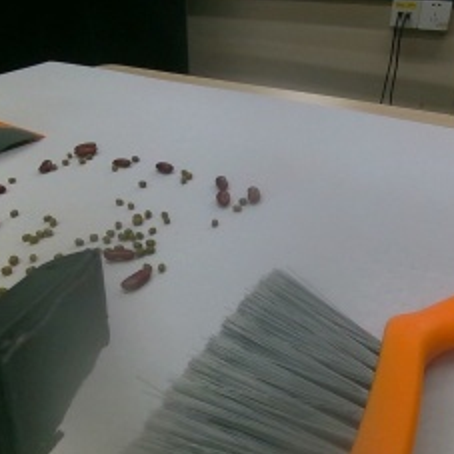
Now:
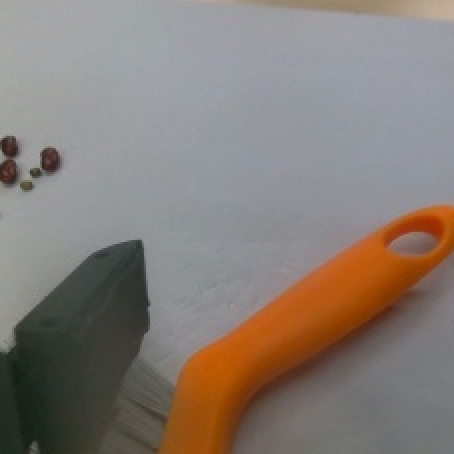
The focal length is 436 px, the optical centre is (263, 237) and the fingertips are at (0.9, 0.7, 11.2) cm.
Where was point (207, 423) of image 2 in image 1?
[406, 360]
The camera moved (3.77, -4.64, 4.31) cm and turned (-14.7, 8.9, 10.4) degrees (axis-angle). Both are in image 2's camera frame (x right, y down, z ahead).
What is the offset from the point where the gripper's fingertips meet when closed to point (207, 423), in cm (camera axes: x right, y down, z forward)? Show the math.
Same point in image 1: (406, 360)
Lens distortion: small
With the camera's turn undone = (406, 360) rotated by (14.7, -8.9, -10.4) degrees = (339, 223)
Parallax in y = 223 − 423 = -200 px
Pixels from centre = 223 − 237 = -14 px
Depth = (focal length × move down − pixels from centre × move ahead) ÷ parallax = (436 × (-4.64) − (-14) × 4.31) ÷ (-200) = (-2023.04 − (-60.34)) ÷ (-200) = -1962.7 ÷ (-200) = 9.8 cm
Right of the camera = (x − centre x) × depth ÷ focal length = (207 − 263) × 9.8 ÷ 436 = -1.3 cm
Down from the camera = (y − centre y) × depth ÷ focal length = (423 − 237) × 9.8 ÷ 436 = 4.2 cm
From the fingertips = (right, down, depth) − fingertips = (-1.3, 4.2, 9.8) − (0.9, 0.7, 11.2) = (-2.2, 3.5, -1.4) cm
Would closing now pinch that exact spot? no
